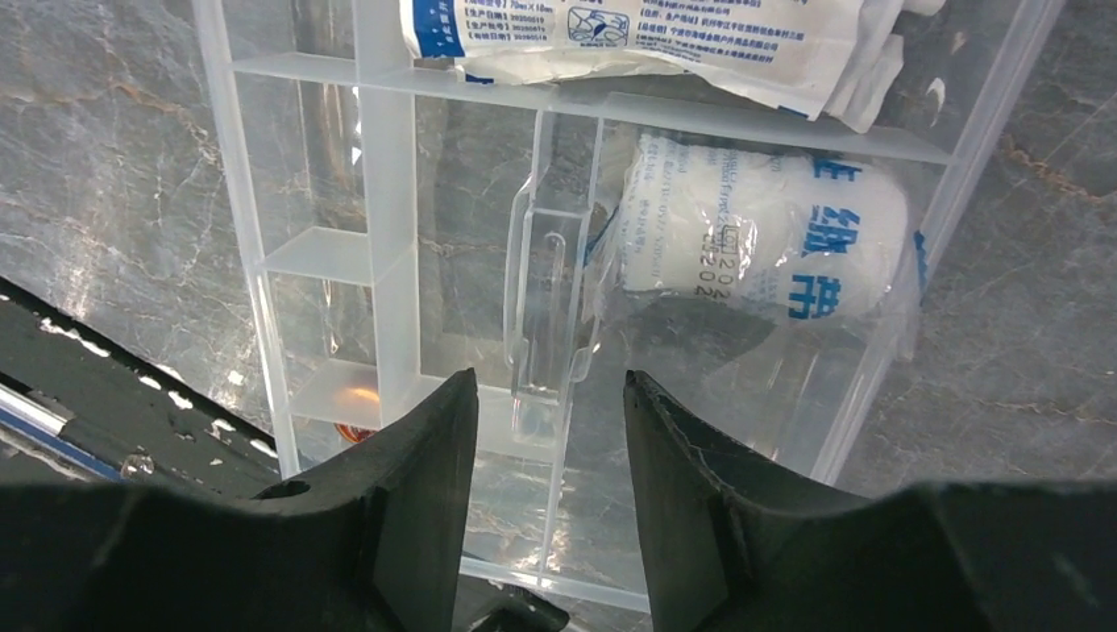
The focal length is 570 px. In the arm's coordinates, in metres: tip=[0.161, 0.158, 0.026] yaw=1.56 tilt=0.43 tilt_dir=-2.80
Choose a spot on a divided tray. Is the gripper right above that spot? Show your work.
Divided tray: pixel (382, 158)
Where the gripper would land: (561, 343)
Offset right in the image ≈ -0.047 m
Offset up in the image ≈ 0.053 m
Image right, in the arm's axes = (cos(yaw), sin(yaw)) = (cos(1.56), sin(1.56)) = (0.011, 1.000)
Image up, in the arm's axes = (-sin(yaw), cos(yaw)) = (-1.000, 0.011)
Move = offset right × image right + offset up × image up = -0.047 × (0.011, 1.000) + 0.053 × (-1.000, 0.011) = (-0.054, -0.046) m
New position = tip + move = (0.161, 0.158) + (-0.054, -0.046) = (0.107, 0.112) m
Distance to move = √((-0.054)² + (-0.046)²) = 0.071 m
Lined up (within 0.02 m)? 0.071 ≥ 0.02, so no
